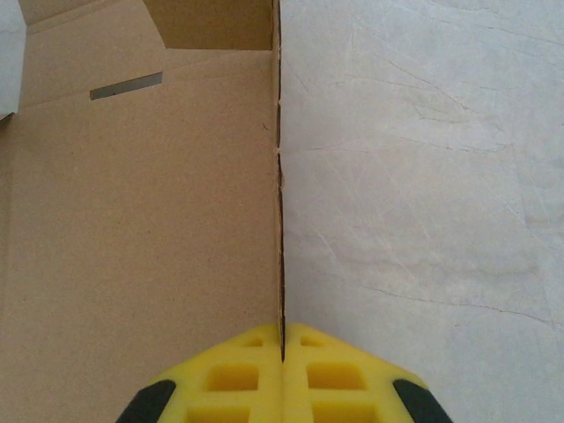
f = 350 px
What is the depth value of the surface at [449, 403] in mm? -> 150
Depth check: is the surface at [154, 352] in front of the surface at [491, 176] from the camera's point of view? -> Yep.
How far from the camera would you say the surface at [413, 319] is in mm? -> 157
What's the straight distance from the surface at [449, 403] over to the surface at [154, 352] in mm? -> 128
